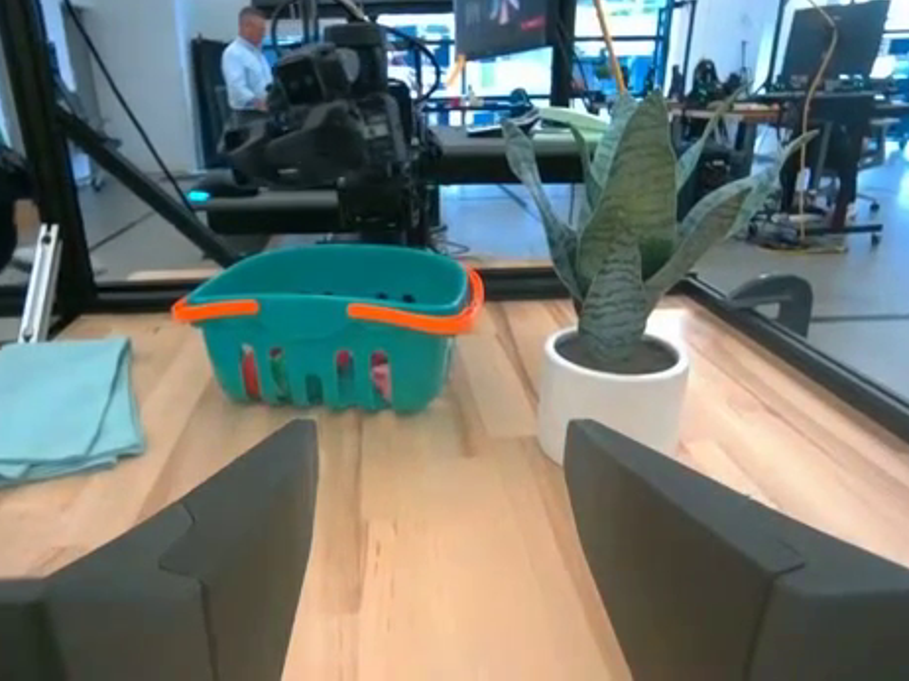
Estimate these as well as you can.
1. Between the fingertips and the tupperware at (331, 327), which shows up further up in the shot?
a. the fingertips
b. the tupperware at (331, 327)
b
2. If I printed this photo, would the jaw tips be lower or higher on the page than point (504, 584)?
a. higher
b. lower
a
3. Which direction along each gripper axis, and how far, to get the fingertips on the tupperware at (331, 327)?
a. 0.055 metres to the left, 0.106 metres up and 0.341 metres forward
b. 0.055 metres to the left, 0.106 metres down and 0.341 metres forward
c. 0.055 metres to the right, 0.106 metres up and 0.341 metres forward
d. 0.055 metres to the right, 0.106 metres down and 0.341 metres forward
b
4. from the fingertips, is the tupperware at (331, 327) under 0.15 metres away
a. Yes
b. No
b
